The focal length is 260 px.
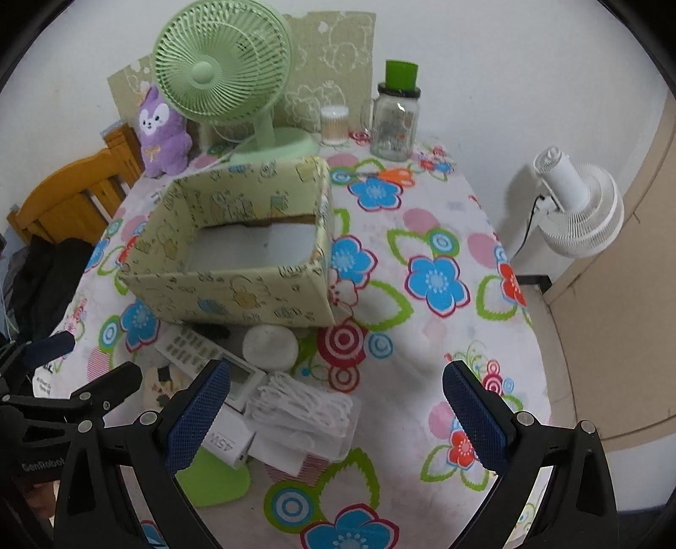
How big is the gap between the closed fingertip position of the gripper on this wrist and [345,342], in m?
0.124

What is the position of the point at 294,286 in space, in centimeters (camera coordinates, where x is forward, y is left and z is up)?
(18.8, 3.0, 0.1)

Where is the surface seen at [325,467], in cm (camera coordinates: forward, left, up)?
(18.9, 0.9, -15.6)

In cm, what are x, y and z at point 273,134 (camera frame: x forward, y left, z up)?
(40.3, 11.3, 28.1)

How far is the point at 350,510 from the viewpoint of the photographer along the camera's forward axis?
166 mm

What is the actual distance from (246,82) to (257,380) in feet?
1.112

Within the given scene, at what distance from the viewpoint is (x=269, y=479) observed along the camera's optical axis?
181 mm

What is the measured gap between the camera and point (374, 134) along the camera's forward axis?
0.394 metres

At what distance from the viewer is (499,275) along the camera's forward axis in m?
0.291

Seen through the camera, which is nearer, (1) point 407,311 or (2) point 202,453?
(2) point 202,453

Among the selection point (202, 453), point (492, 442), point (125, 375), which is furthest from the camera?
point (202, 453)

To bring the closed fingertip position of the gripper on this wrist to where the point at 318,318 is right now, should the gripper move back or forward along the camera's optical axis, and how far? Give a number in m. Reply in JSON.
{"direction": "forward", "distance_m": 0.096}

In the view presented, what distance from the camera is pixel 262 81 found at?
23.8cm

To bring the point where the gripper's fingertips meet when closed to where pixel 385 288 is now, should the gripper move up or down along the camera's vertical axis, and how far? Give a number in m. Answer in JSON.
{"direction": "up", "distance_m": 0.037}

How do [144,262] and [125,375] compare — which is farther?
[144,262]

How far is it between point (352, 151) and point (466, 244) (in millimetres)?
275

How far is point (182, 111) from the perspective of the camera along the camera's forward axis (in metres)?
0.278

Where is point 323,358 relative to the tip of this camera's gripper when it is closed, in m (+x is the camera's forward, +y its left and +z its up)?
(0.114, 0.014, -0.030)

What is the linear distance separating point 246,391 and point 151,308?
0.135 m

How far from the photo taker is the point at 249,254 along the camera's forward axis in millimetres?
303

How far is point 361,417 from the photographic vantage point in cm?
21.4

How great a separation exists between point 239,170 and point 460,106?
50.7 cm

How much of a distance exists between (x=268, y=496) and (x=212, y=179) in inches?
13.22

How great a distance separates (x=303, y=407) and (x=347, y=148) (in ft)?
1.472

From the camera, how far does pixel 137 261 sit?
0.663ft

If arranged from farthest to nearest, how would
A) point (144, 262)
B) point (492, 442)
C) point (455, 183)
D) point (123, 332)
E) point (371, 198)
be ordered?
point (455, 183) → point (371, 198) → point (123, 332) → point (144, 262) → point (492, 442)

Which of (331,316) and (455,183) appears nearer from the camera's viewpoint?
(331,316)
